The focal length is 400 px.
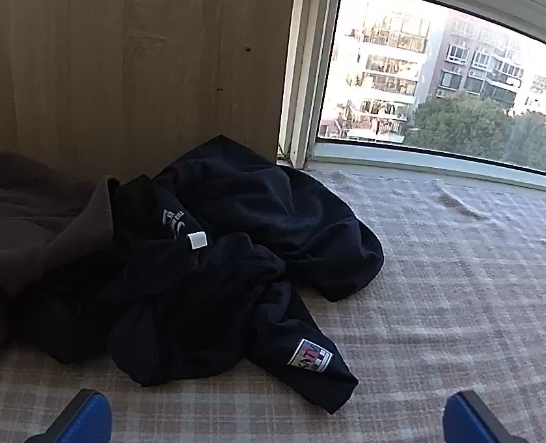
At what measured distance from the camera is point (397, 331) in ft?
1.299

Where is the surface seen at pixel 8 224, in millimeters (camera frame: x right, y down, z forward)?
(-252, -6, 325)

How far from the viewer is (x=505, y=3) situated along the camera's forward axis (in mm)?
457

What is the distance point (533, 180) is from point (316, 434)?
2.289 ft

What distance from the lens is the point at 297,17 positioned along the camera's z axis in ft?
1.682

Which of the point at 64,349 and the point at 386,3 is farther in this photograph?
the point at 386,3

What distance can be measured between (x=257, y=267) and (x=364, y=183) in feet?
1.078

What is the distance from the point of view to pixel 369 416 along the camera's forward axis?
0.317 m

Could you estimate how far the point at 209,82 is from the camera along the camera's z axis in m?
0.466

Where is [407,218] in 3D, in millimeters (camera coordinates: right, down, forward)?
(193, -7, 561)

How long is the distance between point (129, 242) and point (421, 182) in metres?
0.488

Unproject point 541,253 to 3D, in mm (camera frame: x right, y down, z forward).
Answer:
(428, 37, 539)

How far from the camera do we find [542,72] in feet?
1.913

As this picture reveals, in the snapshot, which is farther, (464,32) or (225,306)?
(464,32)

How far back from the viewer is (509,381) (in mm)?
351

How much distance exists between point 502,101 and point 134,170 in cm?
63.0

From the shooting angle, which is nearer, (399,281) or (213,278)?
(213,278)

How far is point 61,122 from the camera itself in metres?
0.467

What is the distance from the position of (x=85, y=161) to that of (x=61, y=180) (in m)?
0.072

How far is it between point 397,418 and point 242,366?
0.150m

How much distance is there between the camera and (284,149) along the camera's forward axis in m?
0.640
